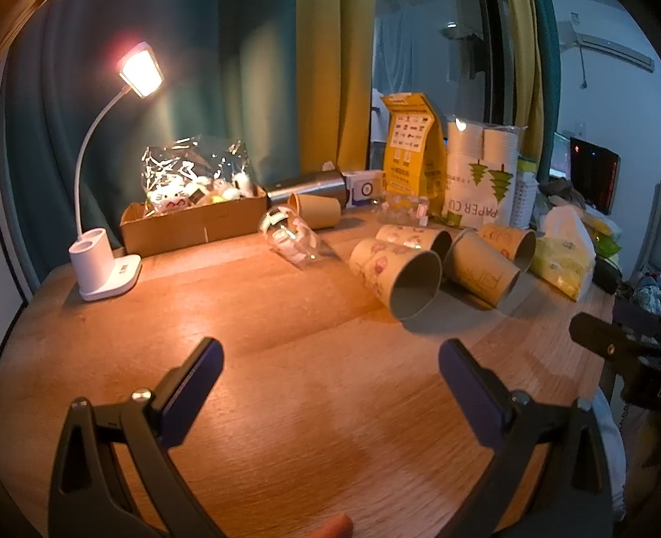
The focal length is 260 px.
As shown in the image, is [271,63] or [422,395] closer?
[422,395]

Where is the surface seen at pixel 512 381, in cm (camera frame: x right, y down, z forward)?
(16.2, 9.9, 17.5)

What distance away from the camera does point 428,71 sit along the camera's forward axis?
4.109ft

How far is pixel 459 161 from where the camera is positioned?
42.5 cm

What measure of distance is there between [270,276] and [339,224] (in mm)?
213

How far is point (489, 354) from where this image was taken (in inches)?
8.12

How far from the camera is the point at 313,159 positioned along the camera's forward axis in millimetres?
523

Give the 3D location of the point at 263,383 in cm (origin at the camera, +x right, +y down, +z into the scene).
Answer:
(-5.3, 9.0, 19.0)

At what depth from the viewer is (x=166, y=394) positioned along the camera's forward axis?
2.67 inches

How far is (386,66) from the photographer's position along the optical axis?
4.625 feet

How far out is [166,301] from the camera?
276 mm

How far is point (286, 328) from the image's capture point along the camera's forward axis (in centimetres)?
24.7

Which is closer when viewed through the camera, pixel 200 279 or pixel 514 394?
pixel 514 394

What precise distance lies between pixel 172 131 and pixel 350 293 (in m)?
0.43

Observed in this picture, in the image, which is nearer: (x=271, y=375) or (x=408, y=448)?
(x=408, y=448)

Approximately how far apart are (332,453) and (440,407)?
8.8cm

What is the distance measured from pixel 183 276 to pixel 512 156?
0.59 m

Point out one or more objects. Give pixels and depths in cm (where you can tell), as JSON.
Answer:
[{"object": "steel flask", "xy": [305, 186], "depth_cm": 47.9}, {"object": "yellow bag", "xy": [410, 146], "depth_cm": 48.7}, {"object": "clear plastic cup", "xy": [288, 239]}, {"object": "cardboard box", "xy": [195, 222], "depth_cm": 39.2}, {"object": "lit desk lamp", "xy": [105, 265], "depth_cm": 28.8}]
